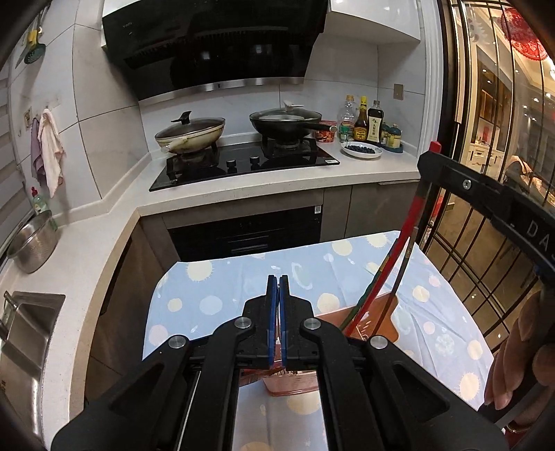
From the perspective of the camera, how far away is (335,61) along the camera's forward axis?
95.0 cm

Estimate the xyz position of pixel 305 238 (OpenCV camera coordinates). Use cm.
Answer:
(11.4, 5.5, 88.4)

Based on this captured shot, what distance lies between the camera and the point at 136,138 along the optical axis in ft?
2.852

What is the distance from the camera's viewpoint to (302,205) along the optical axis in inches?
30.76

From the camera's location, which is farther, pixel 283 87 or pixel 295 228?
pixel 283 87

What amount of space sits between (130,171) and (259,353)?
1034 millimetres

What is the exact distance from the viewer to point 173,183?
0.730 metres

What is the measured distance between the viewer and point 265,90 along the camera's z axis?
997 mm

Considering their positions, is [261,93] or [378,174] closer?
[378,174]

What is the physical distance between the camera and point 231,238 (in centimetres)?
80.0

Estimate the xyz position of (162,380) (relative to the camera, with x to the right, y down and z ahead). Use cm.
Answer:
(-3.5, 4.8, 4.5)

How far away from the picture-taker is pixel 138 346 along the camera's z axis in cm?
45.8

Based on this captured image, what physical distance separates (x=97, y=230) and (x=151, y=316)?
1.317 ft

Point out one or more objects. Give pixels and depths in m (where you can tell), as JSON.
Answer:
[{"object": "red chopstick", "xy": [395, 257]}, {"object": "holder", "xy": [293, 383], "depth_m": 0.204}]

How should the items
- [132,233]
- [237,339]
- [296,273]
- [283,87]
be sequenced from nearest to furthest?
[237,339]
[296,273]
[132,233]
[283,87]

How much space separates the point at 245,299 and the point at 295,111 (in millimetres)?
768

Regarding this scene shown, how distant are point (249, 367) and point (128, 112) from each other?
116.9 cm

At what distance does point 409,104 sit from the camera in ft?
2.850
